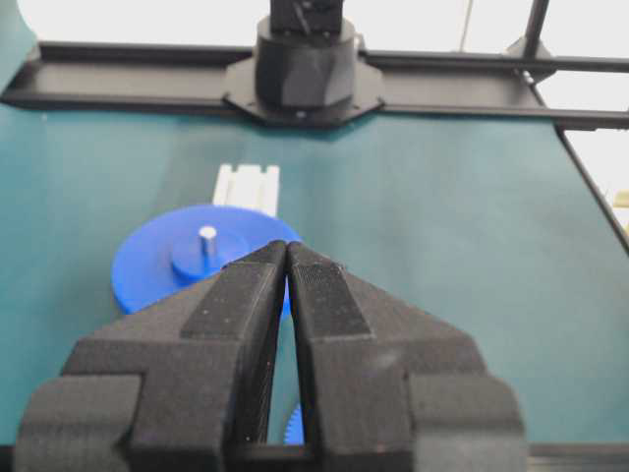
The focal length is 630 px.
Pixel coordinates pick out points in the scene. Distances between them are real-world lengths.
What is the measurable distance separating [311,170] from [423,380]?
0.670 meters

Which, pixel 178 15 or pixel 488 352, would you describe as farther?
pixel 178 15

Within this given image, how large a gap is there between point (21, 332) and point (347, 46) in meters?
0.511

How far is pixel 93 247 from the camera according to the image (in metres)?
0.605

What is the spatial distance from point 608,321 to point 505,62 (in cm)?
55.5

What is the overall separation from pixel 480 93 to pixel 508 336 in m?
0.482

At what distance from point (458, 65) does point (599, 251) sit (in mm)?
462

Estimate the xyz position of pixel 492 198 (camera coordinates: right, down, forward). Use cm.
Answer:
(21.3, -3.8, 70.3)

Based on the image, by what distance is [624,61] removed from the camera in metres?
0.966

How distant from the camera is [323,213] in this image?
26.30 inches

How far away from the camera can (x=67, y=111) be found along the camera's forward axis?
865mm

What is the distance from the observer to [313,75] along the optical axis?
0.784 metres

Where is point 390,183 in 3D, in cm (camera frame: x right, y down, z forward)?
(10.1, -5.6, 72.5)

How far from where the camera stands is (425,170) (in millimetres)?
753

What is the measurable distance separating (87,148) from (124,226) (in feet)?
0.649

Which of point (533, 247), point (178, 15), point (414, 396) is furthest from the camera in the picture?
point (178, 15)

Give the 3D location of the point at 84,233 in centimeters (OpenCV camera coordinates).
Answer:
(-21.9, 0.2, 62.4)

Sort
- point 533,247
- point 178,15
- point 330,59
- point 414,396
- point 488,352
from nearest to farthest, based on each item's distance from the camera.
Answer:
point 414,396, point 488,352, point 533,247, point 330,59, point 178,15

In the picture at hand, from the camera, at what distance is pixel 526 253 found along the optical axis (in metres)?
0.618

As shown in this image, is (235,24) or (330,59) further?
(235,24)

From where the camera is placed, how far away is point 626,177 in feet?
4.739

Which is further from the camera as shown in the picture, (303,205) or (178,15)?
(178,15)

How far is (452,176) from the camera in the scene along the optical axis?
2.438 ft
